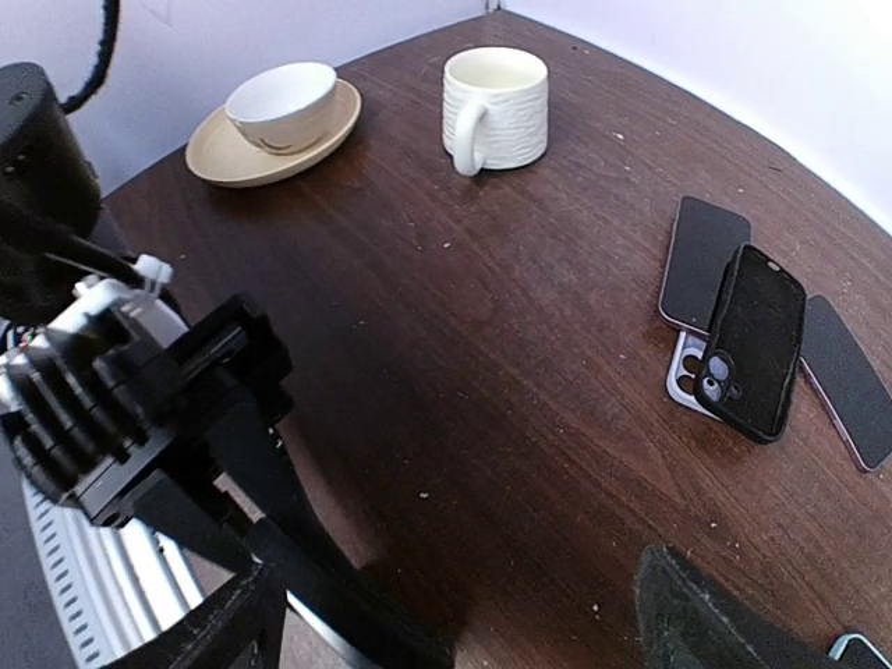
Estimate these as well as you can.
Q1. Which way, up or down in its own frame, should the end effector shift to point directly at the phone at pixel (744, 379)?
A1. In the gripper's frame, pointing straight at the phone at pixel (744, 379) requires the gripper to move down.

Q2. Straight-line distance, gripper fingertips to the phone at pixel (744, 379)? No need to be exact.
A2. The phone at pixel (744, 379) lies roughly 27 cm from the fingertips.

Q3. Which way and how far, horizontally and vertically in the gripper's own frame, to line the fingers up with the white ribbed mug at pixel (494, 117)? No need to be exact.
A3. To center the white ribbed mug at pixel (494, 117) on the tool axis, the gripper moves 3 cm right and 10 cm up.

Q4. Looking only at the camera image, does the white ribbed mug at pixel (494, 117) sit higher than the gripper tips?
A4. Yes.

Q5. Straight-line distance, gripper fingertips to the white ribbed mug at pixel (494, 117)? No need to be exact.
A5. The white ribbed mug at pixel (494, 117) lies roughly 36 cm from the fingertips.

